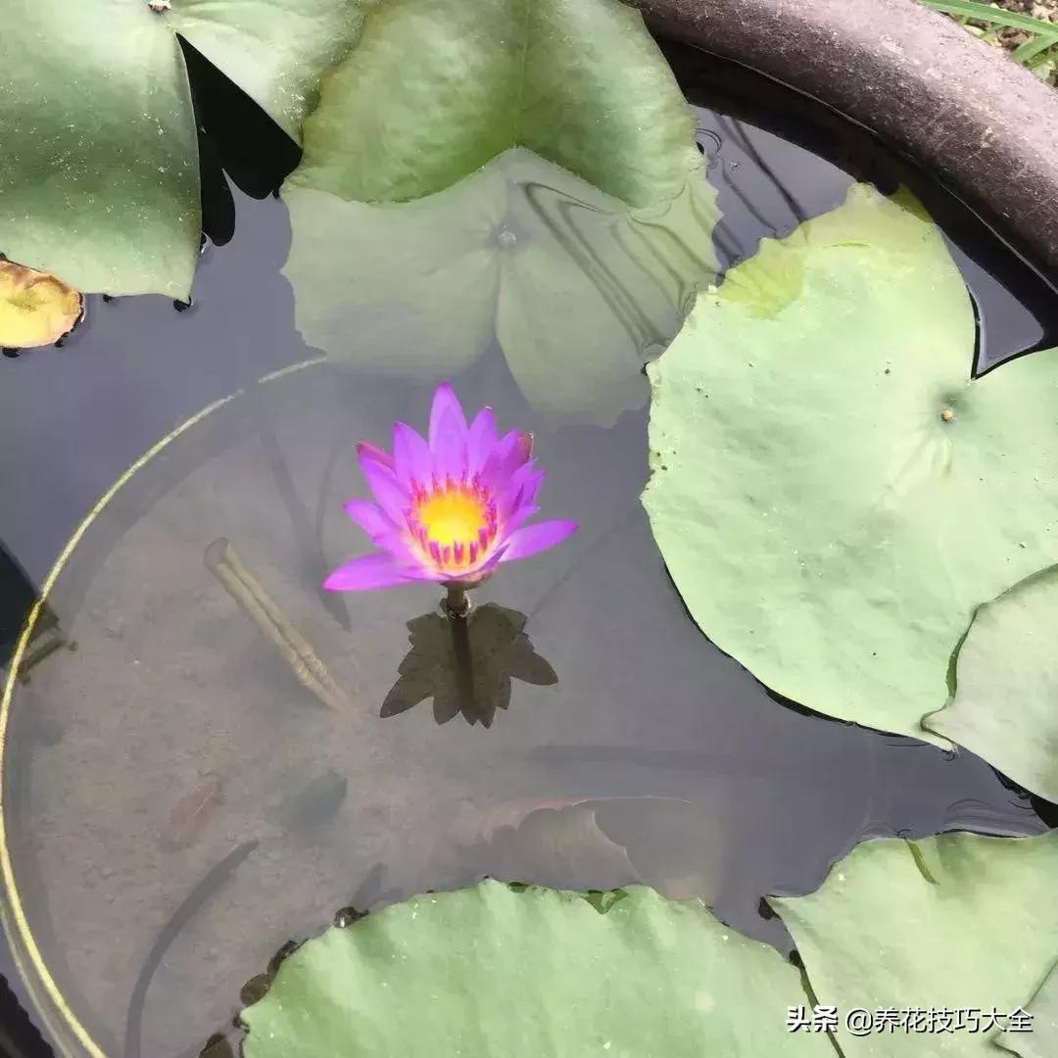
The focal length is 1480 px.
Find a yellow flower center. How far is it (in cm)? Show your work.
Location: (452, 516)
Edges: (415, 515), (485, 516)
Apparent size = √((485 − 415)² + (516 − 515)²) = 70 px
True size ≈ 2.8 cm
Depth = focal length × true size / apparent size = 1480 × 2.8 / 70 = 59.2 cm
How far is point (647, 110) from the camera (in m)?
0.724
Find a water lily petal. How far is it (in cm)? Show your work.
Location: (448, 434)
Edges: (445, 382), (451, 477)
Apparent size = √((451 − 445)² + (477 − 382)²) = 95 px
True size ≈ 4.0 cm
Depth = focal length × true size / apparent size = 1480 × 4.0 / 95 = 62.3 cm
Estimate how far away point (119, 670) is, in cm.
70.9
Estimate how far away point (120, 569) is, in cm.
72.8
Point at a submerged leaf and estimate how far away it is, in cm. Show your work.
Location: (503, 280)
Edges: (283, 271), (705, 280)
Apparent size = √((705 − 283)² + (280 − 271)²) = 422 px
True size ≈ 20.9 cm
Depth = focal length × true size / apparent size = 1480 × 20.9 / 422 = 73.3 cm
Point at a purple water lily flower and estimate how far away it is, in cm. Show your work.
Location: (447, 503)
Edges: (324, 581), (531, 456)
Apparent size = √((531 − 324)² + (581 − 456)²) = 242 px
True size ≈ 9.8 cm
Depth = focal length × true size / apparent size = 1480 × 9.8 / 242 = 59.9 cm
